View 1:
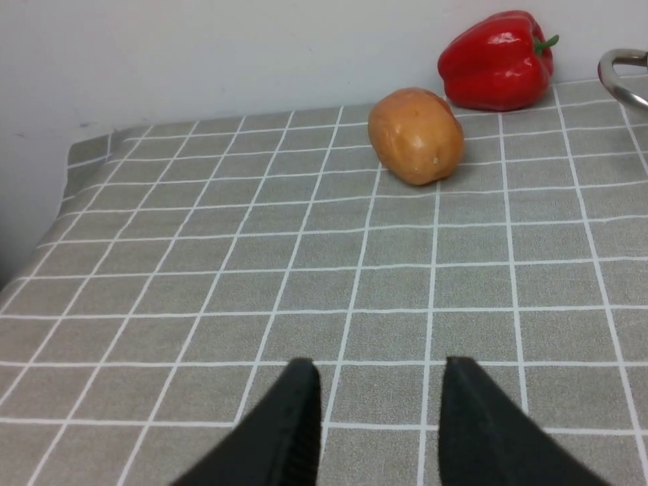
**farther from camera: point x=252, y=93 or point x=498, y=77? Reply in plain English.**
Point x=252, y=93, I'd say.

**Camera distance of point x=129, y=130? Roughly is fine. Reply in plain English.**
558 mm, roughly.

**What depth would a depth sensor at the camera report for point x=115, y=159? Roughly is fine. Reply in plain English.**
Roughly 518 mm.

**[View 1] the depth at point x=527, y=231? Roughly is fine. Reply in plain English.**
Its depth is about 356 mm.

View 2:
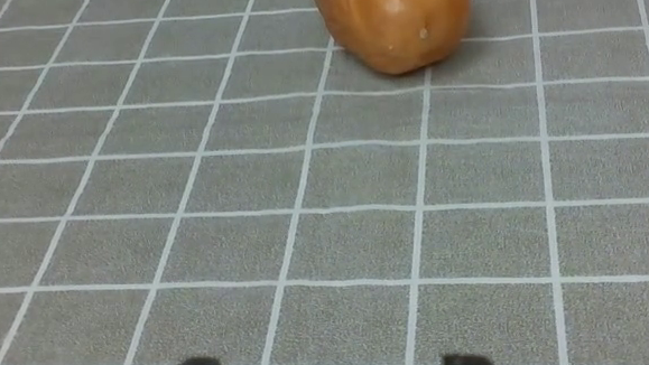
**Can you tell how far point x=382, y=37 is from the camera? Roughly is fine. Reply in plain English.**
391 mm.

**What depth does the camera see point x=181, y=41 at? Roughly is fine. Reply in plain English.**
Looks like 460 mm.

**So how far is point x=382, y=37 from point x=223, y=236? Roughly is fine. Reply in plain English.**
About 102 mm apart.

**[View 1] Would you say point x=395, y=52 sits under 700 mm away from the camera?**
yes

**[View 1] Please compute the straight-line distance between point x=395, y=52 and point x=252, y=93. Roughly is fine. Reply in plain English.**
About 128 mm apart.

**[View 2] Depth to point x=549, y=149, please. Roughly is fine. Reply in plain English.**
Looks like 367 mm.

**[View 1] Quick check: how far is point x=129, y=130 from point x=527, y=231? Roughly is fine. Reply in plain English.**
Roughly 367 mm.

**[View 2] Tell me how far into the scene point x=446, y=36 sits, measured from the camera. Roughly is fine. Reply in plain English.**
398 mm or so.

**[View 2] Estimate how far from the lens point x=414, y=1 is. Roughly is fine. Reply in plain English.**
The camera is 387 mm from point x=414, y=1.

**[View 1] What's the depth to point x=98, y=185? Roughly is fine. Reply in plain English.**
Roughly 488 mm.

